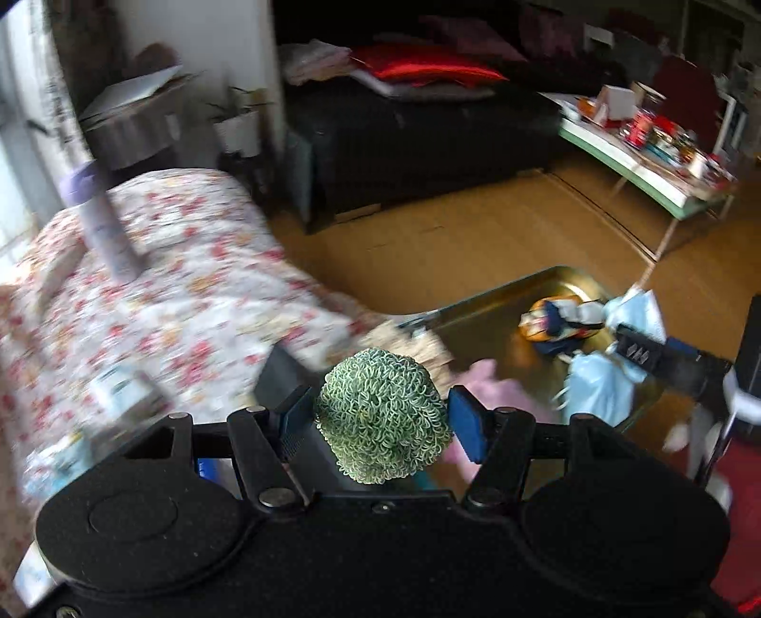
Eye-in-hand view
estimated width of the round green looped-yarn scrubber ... 4.6 cm
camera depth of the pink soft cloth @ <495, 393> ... 25.5 cm
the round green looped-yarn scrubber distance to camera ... 12.4 cm
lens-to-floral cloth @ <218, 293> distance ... 38.0 cm
